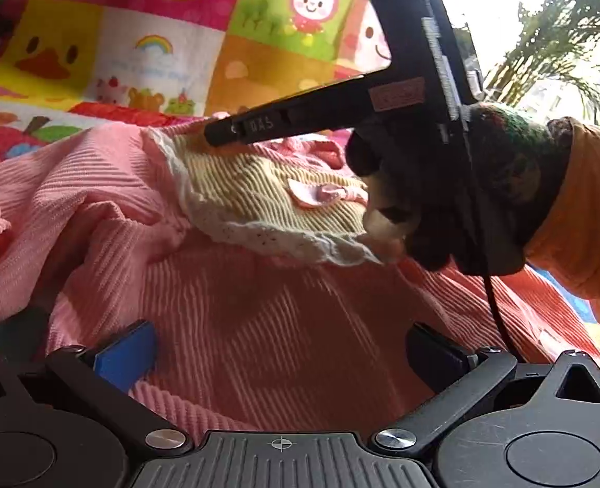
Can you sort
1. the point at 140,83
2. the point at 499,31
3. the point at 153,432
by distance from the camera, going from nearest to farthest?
the point at 153,432 → the point at 140,83 → the point at 499,31

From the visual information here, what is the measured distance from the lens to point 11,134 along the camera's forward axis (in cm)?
22.5

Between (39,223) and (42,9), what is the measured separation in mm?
572

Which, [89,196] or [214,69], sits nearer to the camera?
[89,196]

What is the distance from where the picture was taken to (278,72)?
564mm

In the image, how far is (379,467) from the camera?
0.179ft

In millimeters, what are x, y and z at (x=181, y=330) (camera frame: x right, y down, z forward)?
(-46, 34, 146)

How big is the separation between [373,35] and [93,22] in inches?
18.11

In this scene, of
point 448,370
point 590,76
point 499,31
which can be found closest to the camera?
point 448,370

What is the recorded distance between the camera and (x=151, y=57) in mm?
480

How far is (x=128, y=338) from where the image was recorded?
0.110m

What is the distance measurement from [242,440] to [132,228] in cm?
11.9

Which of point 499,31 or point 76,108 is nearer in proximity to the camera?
point 76,108

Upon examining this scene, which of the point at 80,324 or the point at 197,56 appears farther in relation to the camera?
the point at 197,56

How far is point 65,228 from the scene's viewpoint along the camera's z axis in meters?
0.143

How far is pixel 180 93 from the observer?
0.525 metres

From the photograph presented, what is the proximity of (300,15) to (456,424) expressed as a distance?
60.6cm

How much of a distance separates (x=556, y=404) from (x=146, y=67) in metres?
0.575

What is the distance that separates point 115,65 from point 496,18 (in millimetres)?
2133

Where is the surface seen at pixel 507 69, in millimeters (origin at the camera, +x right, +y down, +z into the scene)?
(1025, -834, 1579)

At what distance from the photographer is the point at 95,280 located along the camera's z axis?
0.139 meters

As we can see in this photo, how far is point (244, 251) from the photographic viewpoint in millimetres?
182

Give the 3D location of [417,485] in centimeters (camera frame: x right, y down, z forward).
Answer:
(1.8, 3.7, 5.0)
